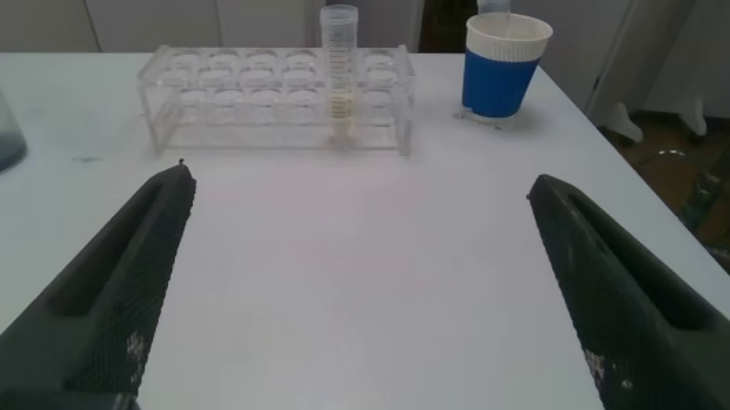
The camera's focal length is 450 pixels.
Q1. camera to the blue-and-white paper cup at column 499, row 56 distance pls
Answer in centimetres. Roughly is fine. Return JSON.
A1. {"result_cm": 41}

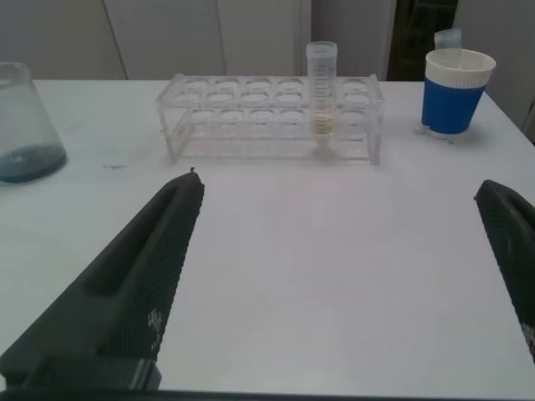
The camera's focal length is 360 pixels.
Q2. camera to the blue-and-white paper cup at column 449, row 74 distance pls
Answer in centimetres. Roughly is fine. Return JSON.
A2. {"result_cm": 40}

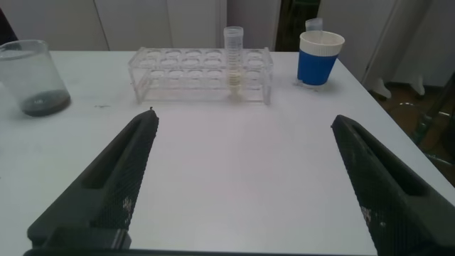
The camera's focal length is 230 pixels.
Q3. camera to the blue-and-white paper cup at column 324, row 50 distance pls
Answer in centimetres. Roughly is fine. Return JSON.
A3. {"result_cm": 40}

